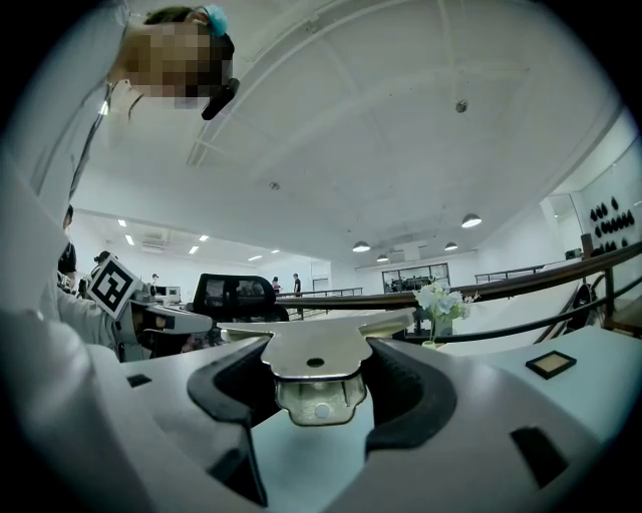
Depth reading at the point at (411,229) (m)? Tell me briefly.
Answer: About 5.02 m from the camera.
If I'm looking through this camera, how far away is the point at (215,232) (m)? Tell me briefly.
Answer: About 2.42 m.
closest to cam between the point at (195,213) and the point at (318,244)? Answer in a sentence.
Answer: The point at (195,213) is closer to the camera.
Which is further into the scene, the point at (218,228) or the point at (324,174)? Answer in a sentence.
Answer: It would be the point at (324,174).
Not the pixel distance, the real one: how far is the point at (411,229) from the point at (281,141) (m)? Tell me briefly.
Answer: Approximately 5.02 m.
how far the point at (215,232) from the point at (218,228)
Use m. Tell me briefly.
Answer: Straight line: 0.10 m.
